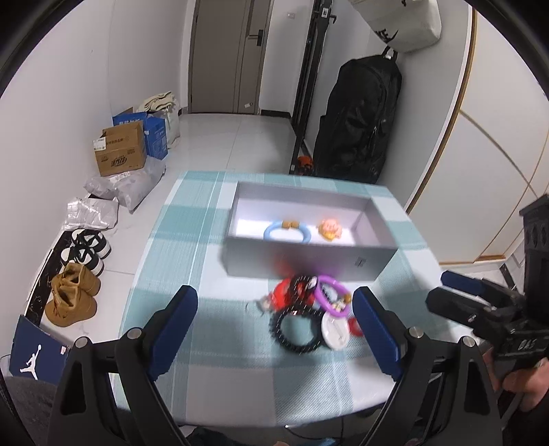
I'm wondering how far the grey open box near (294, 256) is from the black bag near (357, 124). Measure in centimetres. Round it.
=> ~45 cm
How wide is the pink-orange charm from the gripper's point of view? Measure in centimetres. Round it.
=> ~4 cm
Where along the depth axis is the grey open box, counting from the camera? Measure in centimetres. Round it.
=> ~20 cm
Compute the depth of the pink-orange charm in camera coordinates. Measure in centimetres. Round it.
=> ~28 cm
